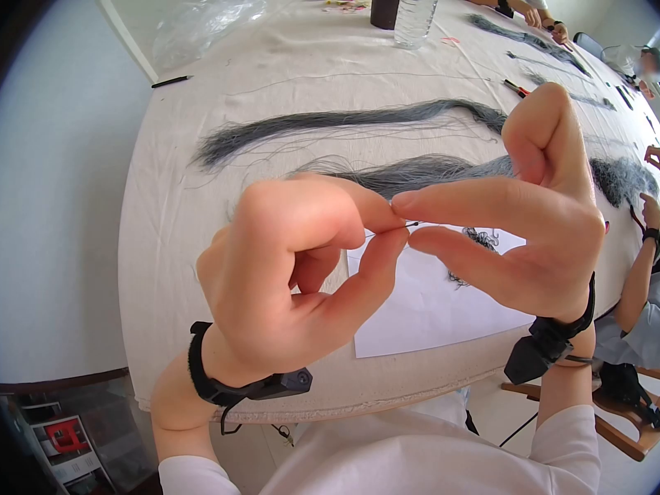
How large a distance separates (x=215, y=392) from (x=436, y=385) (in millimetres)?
235

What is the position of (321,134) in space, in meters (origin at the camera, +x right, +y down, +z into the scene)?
(-0.014, -0.155, 0.325)

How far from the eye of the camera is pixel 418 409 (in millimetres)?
333

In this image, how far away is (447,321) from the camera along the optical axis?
25.7 centimetres

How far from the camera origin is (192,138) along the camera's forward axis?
1.091ft

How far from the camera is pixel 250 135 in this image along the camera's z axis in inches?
12.62

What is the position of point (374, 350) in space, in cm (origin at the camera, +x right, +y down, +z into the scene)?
(4.7, 11.2, 25.6)

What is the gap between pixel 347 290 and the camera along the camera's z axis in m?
0.110

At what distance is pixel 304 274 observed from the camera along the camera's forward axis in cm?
12.0

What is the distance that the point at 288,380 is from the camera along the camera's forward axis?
0.175 metres

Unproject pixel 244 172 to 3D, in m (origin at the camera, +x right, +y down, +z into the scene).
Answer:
(-0.115, -0.099, 0.313)

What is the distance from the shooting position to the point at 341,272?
0.281 m

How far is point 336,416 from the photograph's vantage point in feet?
0.796
